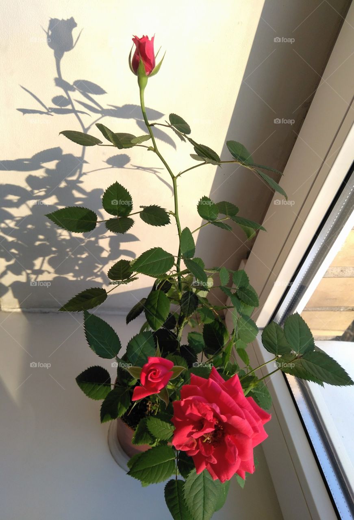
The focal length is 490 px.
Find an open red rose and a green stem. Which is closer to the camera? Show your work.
Open red rose: pixel (218, 425), depth ≈ 27.8 cm
Green stem: pixel (174, 184), depth ≈ 37.7 cm
Depths: 27.8 < 37.7
Closer to the camera: open red rose
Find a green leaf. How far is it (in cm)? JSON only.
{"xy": [74, 219], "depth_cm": 37.6}
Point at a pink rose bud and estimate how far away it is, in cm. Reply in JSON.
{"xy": [153, 377], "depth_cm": 28.7}
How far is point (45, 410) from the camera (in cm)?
48.7
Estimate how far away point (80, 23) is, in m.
0.400
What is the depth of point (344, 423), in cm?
42.2
